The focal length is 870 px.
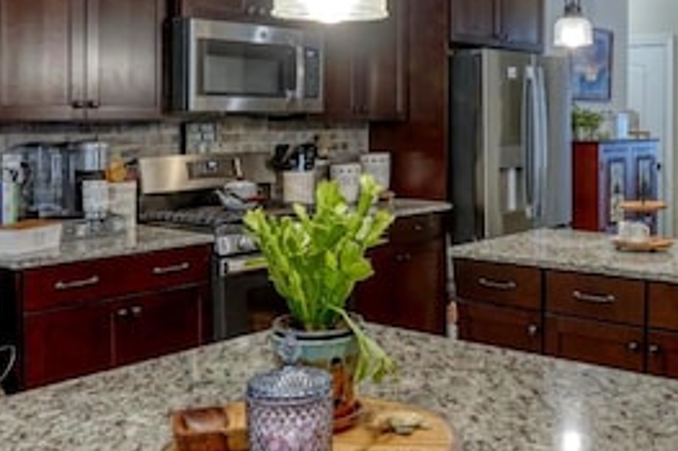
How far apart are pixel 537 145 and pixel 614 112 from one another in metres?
1.68

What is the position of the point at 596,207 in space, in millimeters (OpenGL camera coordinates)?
(1862, 122, -6083)

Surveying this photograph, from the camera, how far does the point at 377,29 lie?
506 centimetres

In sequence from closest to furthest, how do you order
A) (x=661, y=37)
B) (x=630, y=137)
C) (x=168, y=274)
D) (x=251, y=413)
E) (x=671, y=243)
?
1. (x=251, y=413)
2. (x=671, y=243)
3. (x=168, y=274)
4. (x=630, y=137)
5. (x=661, y=37)

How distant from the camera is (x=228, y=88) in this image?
4.15 m

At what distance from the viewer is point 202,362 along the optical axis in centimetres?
188

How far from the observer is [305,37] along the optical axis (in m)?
4.44

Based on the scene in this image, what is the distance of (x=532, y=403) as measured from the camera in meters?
1.46

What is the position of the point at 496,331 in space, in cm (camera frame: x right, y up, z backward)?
(56, -37, -308)

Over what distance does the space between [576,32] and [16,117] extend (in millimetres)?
2194

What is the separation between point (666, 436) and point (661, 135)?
706 centimetres

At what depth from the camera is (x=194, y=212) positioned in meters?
4.30

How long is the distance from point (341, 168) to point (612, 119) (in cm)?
260

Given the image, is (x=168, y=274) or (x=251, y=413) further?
(x=168, y=274)

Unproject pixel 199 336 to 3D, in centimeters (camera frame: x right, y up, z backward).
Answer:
(-53, -44, -377)

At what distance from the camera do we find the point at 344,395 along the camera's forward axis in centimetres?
137

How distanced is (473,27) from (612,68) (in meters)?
1.90

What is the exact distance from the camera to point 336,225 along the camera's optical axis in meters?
1.32

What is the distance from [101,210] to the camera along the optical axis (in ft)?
13.2

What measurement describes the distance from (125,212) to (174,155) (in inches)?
19.1

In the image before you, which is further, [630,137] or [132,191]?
[630,137]

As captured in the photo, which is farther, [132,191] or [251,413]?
[132,191]

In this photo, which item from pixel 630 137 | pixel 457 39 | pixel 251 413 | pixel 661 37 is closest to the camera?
pixel 251 413
